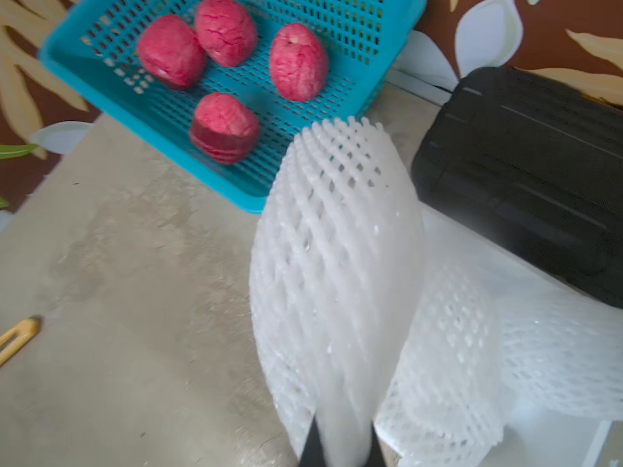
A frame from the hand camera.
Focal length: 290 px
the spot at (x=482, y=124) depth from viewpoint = 25.2 cm
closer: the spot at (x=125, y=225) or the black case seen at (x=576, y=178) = the black case seen at (x=576, y=178)
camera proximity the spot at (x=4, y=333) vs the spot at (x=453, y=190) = the spot at (x=453, y=190)
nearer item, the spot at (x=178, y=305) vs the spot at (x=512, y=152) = the spot at (x=512, y=152)
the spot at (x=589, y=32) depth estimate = 22.6 cm
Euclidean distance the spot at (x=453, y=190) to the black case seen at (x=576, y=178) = 9.7 cm
